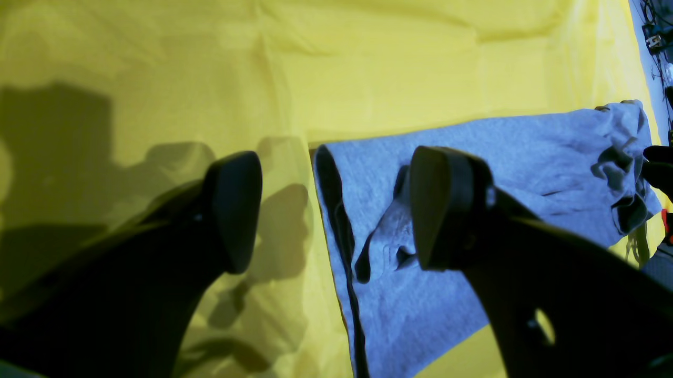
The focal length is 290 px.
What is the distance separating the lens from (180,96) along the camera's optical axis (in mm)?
165

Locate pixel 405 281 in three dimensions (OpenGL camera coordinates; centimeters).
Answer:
(4.9, -6.9, -22.1)

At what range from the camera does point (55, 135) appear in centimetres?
13.9

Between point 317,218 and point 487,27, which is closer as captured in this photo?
point 317,218

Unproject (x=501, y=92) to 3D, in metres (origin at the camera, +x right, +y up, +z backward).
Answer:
(0.172, 0.108, -0.306)

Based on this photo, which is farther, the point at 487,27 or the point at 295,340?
the point at 487,27

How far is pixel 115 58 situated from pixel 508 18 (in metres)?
0.377

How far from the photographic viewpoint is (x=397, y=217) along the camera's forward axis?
19.8cm

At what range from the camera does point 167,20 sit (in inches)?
6.52

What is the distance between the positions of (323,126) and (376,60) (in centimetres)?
7.7

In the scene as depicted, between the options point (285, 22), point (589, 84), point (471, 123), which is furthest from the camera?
point (589, 84)

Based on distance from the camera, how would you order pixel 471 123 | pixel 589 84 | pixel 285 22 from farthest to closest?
pixel 589 84, pixel 471 123, pixel 285 22

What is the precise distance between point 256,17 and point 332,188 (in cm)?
12.5

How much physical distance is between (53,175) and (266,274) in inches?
4.66

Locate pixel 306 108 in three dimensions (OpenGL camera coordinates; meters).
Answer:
(-0.025, 0.058, -0.198)

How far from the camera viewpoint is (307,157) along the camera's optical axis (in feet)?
0.642

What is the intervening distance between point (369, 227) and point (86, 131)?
0.545 ft

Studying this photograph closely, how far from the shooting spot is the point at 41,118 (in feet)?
0.451

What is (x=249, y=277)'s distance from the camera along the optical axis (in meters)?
0.172

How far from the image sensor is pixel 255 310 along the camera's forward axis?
0.172 metres

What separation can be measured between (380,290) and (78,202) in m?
0.186

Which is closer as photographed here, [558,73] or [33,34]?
[33,34]

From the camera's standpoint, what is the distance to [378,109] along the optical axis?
227 mm
